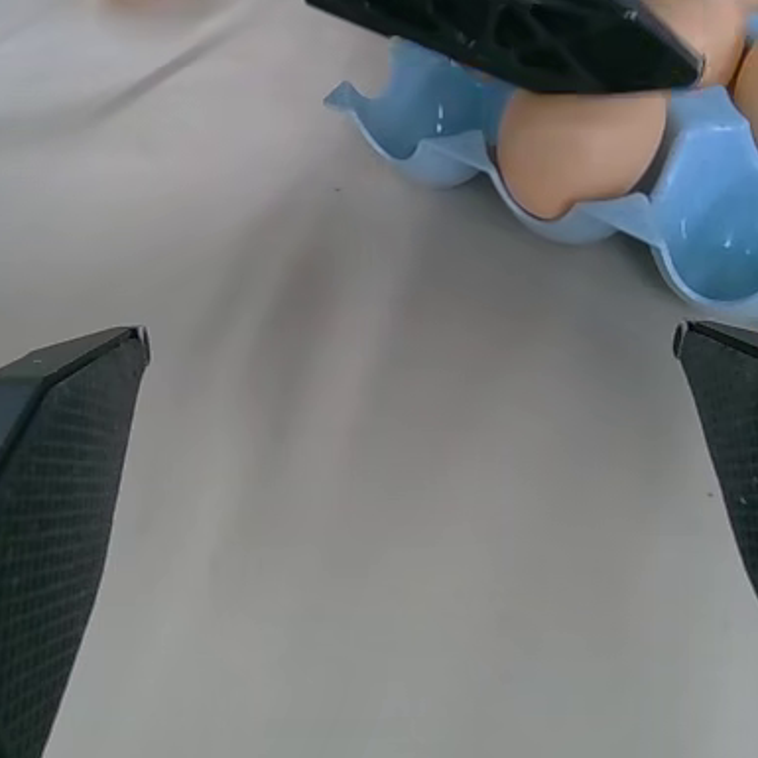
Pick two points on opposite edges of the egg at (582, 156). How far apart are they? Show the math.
True size ≈ 3.8 cm
Endpoints: (496, 155), (652, 157)
Size in the image = √((652 − 496)² + (157 − 155)²) = 156 px
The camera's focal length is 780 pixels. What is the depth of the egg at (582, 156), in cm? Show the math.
Distance from the camera = focal length × true size ÷ size in the image = 780 × 3.8 ÷ 156 = 19.0 cm
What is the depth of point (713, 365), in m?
0.096
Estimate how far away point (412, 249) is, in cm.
22.3
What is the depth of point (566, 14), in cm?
15.2
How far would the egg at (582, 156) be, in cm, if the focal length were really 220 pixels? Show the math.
Distance from the camera = focal length × true size ÷ size in the image = 220 × 3.8 ÷ 156 = 5.4 cm
